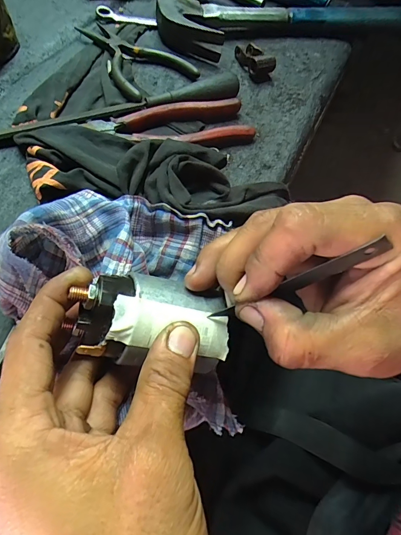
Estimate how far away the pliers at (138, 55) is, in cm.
35.7
